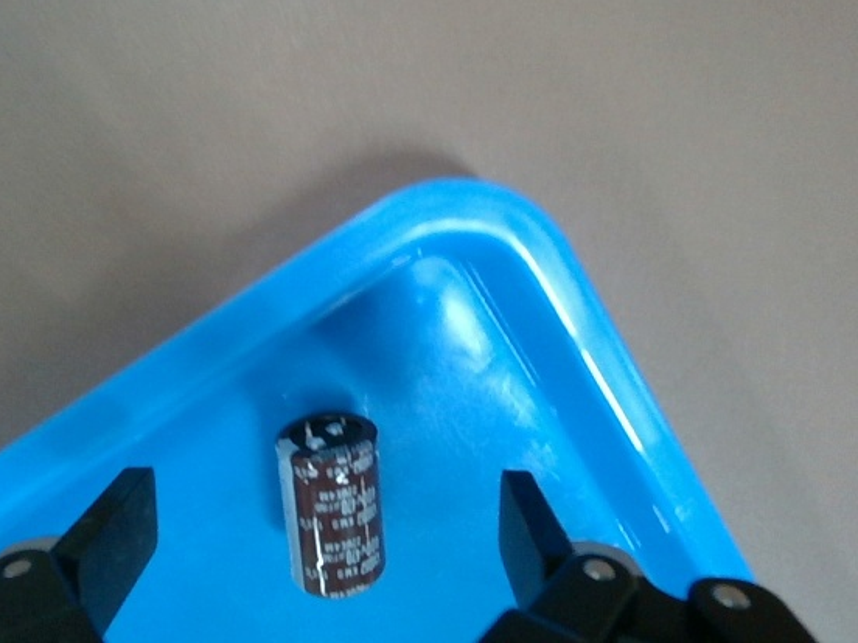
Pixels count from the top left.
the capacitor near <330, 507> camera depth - 17cm
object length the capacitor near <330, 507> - 5cm
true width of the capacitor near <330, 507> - 3cm
